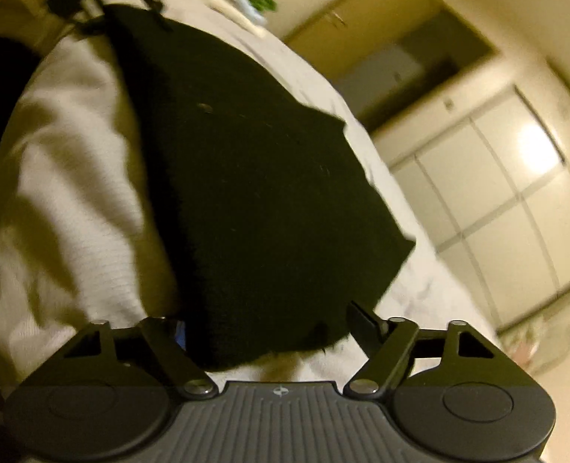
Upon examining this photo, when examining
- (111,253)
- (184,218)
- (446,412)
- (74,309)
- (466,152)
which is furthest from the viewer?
(466,152)

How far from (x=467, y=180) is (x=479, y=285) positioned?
856mm

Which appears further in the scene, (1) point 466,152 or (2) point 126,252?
(1) point 466,152

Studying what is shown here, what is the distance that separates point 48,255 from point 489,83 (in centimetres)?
273.5

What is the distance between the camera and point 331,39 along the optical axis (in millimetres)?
2026

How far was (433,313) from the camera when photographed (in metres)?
0.460

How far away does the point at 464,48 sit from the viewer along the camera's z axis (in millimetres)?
1814

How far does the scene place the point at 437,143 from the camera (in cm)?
197.5

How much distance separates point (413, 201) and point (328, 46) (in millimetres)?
1593

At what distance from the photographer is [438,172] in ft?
6.522

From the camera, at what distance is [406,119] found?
2.066 meters

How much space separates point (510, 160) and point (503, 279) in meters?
0.962

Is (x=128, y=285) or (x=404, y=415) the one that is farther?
(x=128, y=285)

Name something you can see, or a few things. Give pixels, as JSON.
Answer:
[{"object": "black garment", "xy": [254, 183]}]

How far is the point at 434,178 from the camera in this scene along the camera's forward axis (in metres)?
2.012

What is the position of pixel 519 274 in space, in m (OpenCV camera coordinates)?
(1.894, 0.318, 1.619)

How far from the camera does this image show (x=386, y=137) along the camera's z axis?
2.179 metres

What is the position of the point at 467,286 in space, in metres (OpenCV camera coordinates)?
(1.493, 0.434, 1.864)
